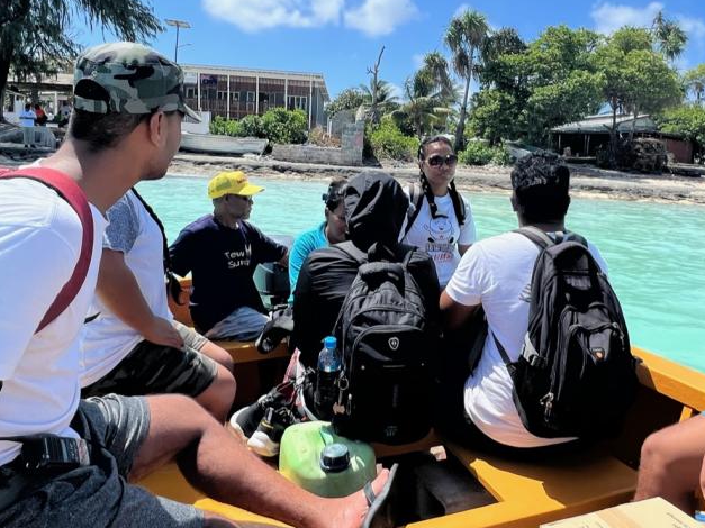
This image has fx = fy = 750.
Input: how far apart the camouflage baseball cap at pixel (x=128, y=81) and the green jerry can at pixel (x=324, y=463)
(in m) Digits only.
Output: 0.88
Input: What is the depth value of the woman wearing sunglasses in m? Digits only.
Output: 2.88
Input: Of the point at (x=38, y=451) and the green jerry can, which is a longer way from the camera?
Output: green jerry can
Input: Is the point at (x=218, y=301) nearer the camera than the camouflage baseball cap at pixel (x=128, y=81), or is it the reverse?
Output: camouflage baseball cap at pixel (x=128, y=81)
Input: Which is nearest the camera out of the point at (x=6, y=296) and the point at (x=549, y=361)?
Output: point at (x=6, y=296)
